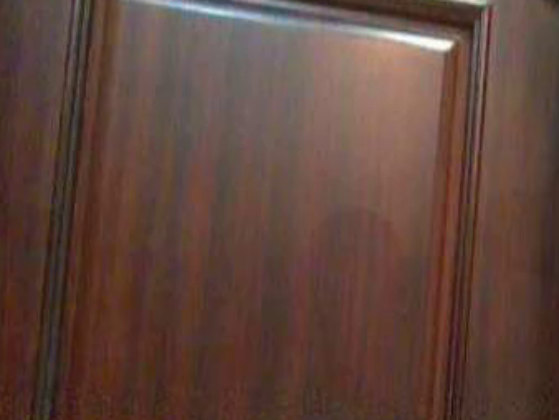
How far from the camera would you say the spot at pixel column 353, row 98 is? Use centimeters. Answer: 59.6 centimeters
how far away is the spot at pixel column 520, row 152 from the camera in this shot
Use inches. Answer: 22.2 inches
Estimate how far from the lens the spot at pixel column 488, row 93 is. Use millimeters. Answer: 577 millimeters
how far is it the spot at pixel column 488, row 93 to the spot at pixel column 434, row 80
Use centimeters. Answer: 6.1 centimeters
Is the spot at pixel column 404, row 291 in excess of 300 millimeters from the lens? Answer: Yes
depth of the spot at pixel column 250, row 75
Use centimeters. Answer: 61.1 centimeters
